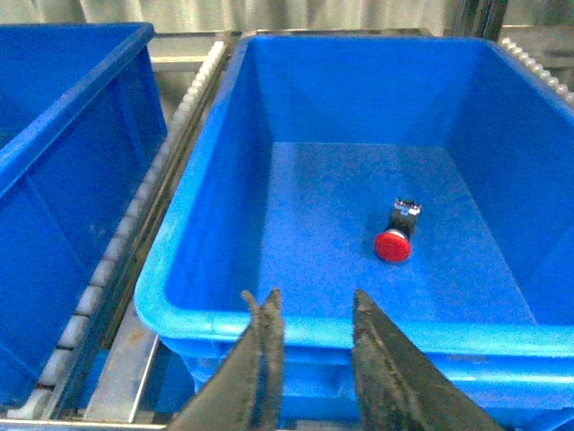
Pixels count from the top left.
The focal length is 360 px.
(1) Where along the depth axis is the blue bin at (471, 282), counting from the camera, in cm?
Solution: Approximately 37.9 centimetres
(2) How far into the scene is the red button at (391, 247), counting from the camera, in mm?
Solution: Approximately 387 millimetres
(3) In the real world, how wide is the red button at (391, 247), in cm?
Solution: Approximately 3.8 centimetres
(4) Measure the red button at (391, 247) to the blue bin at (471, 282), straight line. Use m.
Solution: Approximately 0.092 metres
